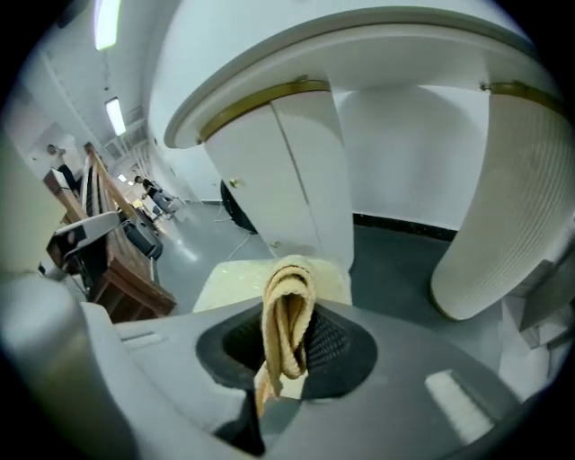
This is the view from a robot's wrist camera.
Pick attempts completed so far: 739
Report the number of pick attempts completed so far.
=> So far, 739 pick attempts have been completed.
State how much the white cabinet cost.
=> I can't tell what the cabinet cost from this photo.
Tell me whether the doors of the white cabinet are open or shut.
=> The white cabinet's doors are shut.
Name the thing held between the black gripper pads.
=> A yellowish cloth.
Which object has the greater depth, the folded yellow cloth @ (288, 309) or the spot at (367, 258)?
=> The spot at (367, 258).
